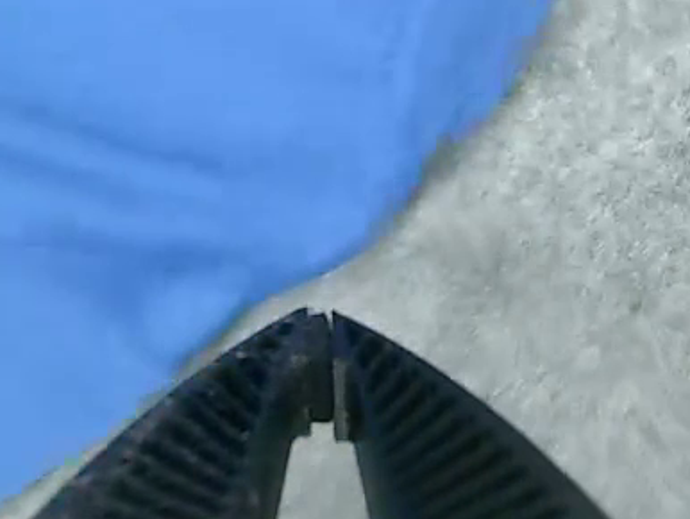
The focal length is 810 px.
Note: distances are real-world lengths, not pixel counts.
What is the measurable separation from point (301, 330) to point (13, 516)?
0.324 feet

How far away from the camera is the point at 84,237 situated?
168mm

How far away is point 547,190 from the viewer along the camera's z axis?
0.181 metres

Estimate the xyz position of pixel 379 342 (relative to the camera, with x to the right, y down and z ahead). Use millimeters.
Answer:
(5, 13, 127)

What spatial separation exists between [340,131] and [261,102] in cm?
1.7

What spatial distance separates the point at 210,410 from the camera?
0.109 metres

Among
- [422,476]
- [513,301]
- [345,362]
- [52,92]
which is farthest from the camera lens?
[513,301]

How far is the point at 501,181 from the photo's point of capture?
7.02 inches

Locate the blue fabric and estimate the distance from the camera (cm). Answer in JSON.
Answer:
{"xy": [92, 42], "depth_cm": 15.5}

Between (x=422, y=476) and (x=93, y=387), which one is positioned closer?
(x=422, y=476)

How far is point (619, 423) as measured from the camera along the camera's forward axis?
8.07 inches

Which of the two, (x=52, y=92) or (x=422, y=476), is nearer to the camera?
(x=422, y=476)

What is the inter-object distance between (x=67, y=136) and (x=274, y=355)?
6.9cm

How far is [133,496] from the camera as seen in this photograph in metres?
0.094

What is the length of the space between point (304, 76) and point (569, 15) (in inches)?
2.25

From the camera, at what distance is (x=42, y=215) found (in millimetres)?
165

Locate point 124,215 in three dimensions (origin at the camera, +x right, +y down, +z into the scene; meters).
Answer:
(-0.045, -0.009, 0.167)

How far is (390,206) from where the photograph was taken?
0.175m
